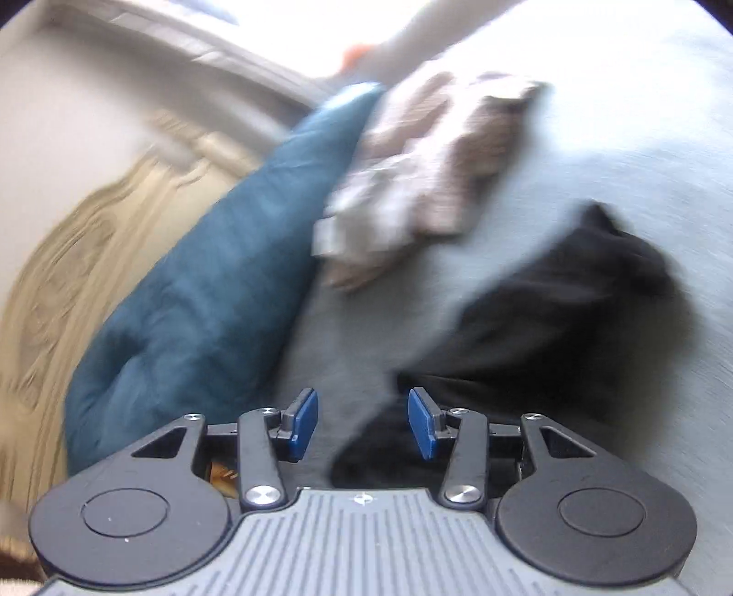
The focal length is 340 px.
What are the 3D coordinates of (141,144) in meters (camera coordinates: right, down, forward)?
(-0.958, -0.732, 1.105)

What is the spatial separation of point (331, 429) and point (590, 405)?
33.5cm

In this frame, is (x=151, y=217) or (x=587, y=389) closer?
(x=587, y=389)

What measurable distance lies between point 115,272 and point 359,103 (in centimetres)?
94.7

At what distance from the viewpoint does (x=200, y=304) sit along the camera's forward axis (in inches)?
24.44

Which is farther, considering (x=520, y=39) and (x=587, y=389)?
(x=520, y=39)

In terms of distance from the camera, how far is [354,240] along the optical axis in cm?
48.8

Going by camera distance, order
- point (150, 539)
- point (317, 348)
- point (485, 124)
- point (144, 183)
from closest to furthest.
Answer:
point (150, 539), point (485, 124), point (317, 348), point (144, 183)

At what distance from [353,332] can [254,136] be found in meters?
1.39

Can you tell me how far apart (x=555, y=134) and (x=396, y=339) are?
0.32m

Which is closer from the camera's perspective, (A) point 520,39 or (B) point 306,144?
(A) point 520,39

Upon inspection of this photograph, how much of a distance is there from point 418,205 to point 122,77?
175.7 centimetres

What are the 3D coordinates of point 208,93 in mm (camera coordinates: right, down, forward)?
(-786, -1109, 1320)

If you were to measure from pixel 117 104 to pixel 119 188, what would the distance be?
0.56 meters

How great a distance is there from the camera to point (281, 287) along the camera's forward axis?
651 mm

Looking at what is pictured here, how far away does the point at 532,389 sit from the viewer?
8.12 inches

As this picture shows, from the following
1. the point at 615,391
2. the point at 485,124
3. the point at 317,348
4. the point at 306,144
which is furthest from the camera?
the point at 306,144

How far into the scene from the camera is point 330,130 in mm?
763

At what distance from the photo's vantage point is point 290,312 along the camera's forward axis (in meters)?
0.66

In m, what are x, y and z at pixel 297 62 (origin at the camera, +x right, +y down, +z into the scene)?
(-0.326, -1.221, 1.304)

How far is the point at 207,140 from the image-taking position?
1.22 metres

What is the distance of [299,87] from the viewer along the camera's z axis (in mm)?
1292

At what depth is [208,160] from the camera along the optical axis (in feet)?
4.06
